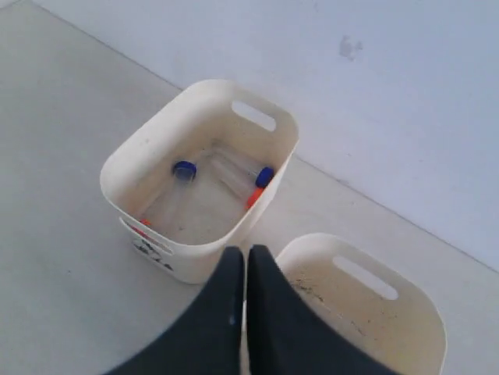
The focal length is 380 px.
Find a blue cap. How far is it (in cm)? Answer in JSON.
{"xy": [267, 172], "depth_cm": 62.5}
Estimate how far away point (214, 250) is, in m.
0.427
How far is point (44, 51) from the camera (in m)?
0.765
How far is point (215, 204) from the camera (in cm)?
59.7
